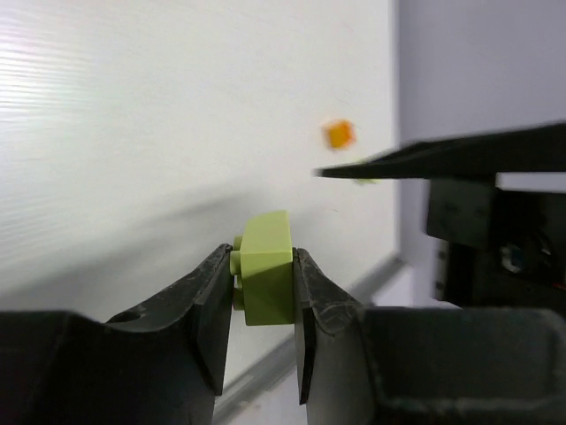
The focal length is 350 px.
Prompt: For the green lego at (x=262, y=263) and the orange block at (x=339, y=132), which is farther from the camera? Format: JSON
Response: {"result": "orange block"}

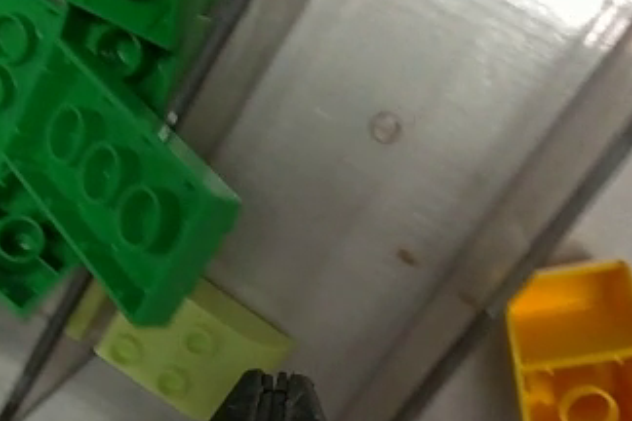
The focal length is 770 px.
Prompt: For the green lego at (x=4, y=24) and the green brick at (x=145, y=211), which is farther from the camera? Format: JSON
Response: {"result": "green lego"}

